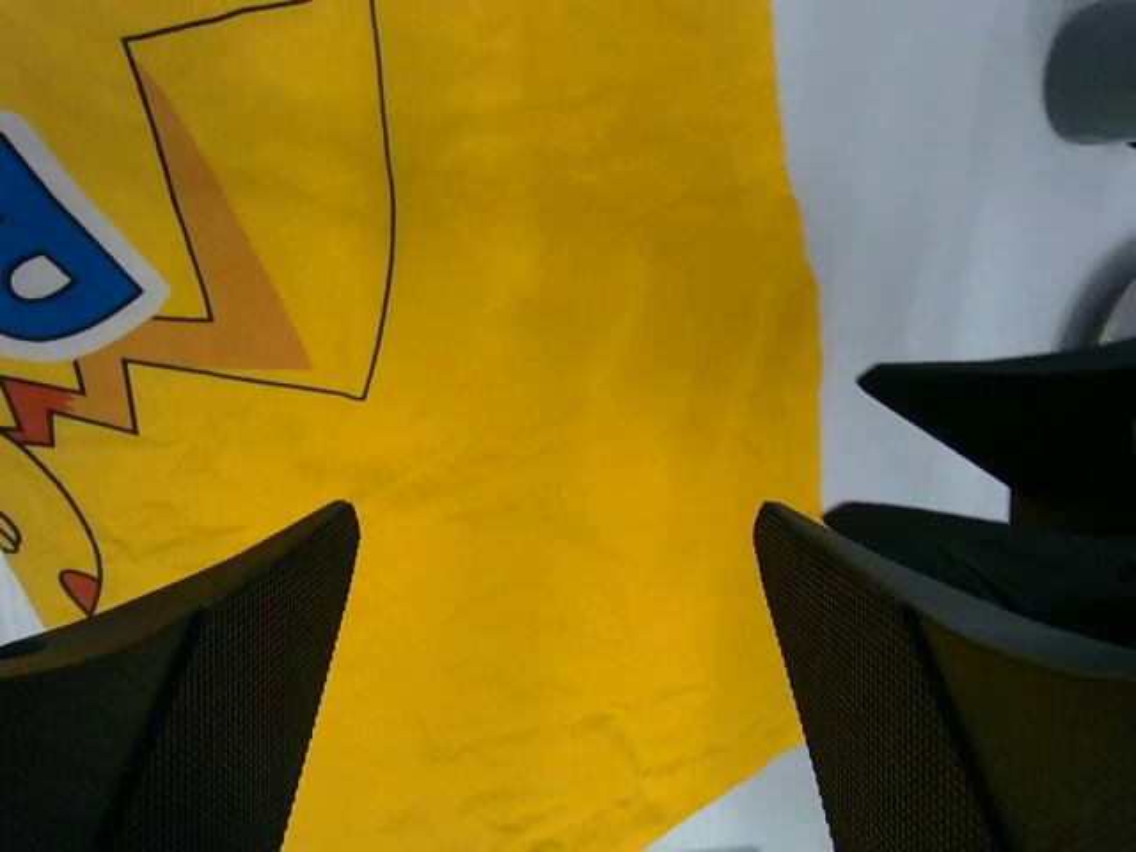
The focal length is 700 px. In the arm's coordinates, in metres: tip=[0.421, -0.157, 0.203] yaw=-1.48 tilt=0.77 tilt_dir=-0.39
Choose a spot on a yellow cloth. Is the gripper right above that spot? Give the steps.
Yellow cloth: pixel (565, 442)
Spot straight below the gripper: (393, 394)
Gap right in the image ≈ 0.083 m
Gap up in the image ≈ -0.031 m
Image right, in the arm's axes = (cos(yaw), sin(yaw)) = (cos(-1.48), sin(-1.48)) = (0.091, -0.996)
Image up, in the arm's axes = (-sin(yaw), cos(yaw)) = (0.996, 0.091)
Move = gap right × image right + gap up × image up = 0.083 × (0.091, -0.996) + (-0.031) × (0.996, 0.091) = (-0.023, -0.085) m
Target = tip + move = (0.421, -0.157) + (-0.023, -0.085) = (0.398, -0.242) m
Length of the move = √((-0.023)² + (-0.085)²) = 0.088 m
Lined up (within 0.02 m)? 0.088 ≥ 0.02, so no
